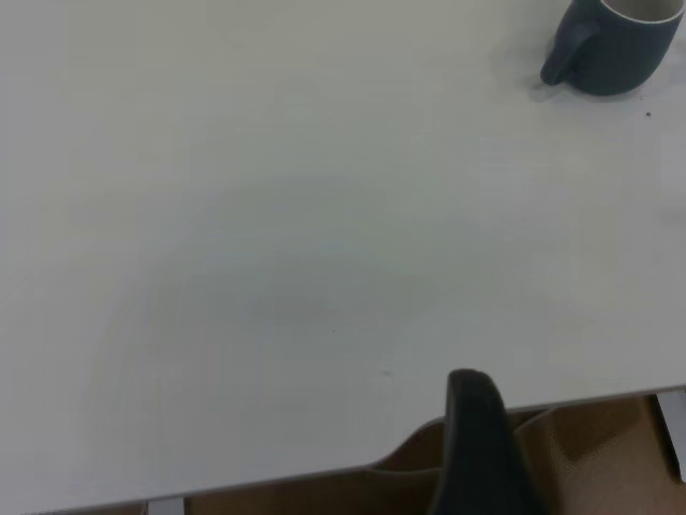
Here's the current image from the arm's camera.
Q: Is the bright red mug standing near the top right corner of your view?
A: There is a mug near the top right corner, but it's dark grey-blue rather than bright red.
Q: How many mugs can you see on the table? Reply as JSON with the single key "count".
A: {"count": 1}
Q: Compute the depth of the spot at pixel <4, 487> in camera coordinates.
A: 44.4 cm.
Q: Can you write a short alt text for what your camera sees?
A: A pale tabletop seen from above, mostly bare, with a dark mug near one corner and brown material below the table's edge.
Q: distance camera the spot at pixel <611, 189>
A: 57.2 cm.
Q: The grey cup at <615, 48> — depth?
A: 55.1 cm.
